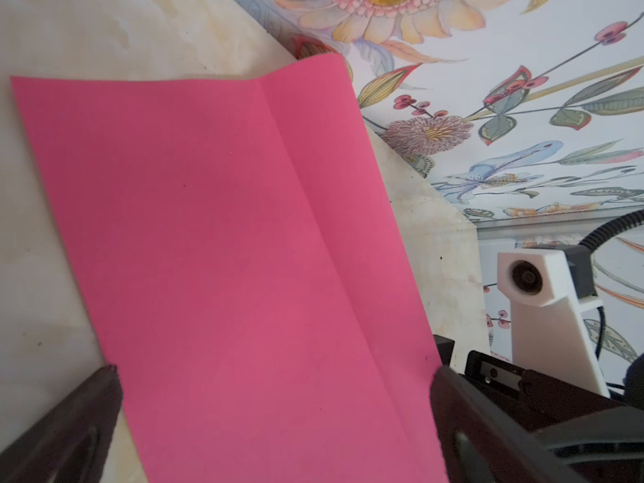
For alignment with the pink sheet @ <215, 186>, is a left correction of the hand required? Yes
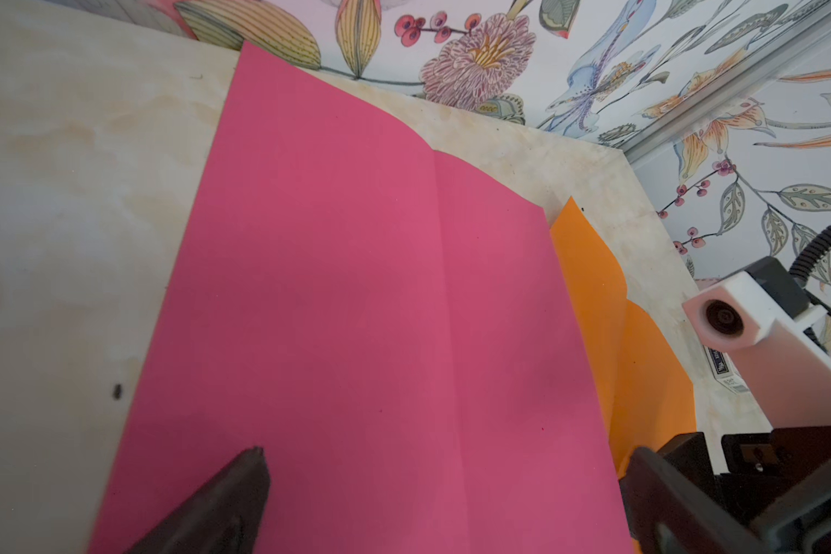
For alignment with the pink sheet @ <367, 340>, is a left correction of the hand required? Yes
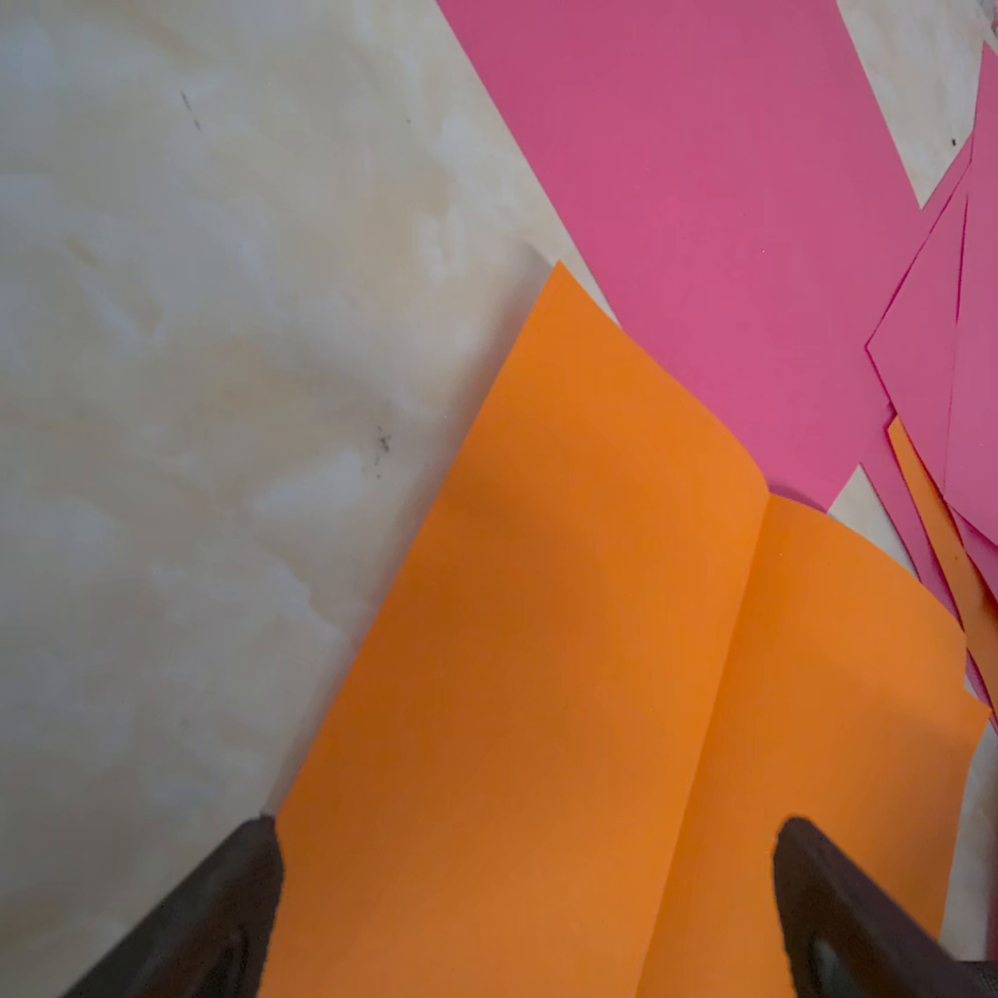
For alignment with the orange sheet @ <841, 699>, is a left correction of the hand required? No
